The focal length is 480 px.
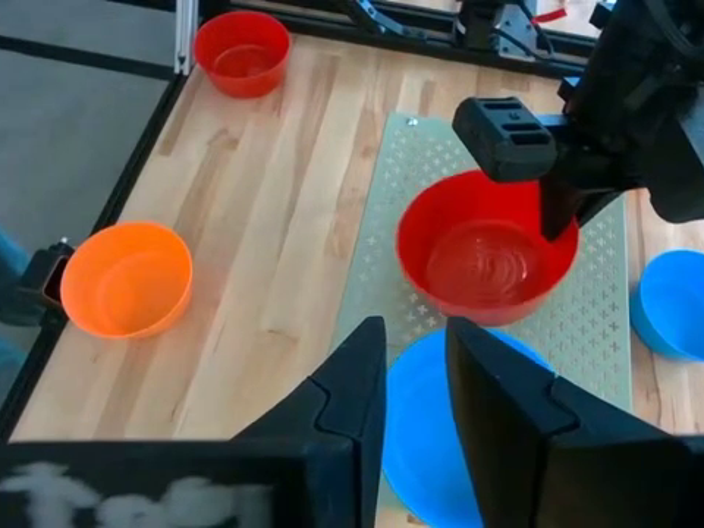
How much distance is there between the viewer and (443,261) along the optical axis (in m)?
0.352

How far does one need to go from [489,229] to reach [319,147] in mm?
291

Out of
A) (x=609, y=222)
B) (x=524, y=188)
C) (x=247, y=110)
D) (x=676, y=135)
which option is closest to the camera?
(x=676, y=135)

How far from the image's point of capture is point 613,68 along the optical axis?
22.9cm

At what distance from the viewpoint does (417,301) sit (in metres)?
0.359

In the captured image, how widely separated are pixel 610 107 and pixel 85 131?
5.682ft

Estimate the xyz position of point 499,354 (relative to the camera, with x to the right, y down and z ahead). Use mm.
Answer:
(26, 16, 84)

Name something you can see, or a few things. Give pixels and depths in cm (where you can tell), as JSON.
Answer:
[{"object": "blue bowl", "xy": [426, 431]}, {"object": "red bowl", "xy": [484, 264], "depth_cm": 34.9}]

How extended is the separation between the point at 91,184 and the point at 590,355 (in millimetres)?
1561

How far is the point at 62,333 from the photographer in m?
0.484

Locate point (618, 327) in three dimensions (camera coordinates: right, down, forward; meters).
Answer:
(0.201, 0.048, 0.348)

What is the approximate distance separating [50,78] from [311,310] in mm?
1720

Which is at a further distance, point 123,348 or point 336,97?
point 336,97

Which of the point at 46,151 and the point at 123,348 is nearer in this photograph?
the point at 123,348

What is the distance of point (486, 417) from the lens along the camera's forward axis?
7.9cm

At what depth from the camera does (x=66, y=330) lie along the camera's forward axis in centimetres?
48.6

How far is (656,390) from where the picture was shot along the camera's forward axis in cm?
46.0

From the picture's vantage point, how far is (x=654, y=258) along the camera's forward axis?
47.5 cm
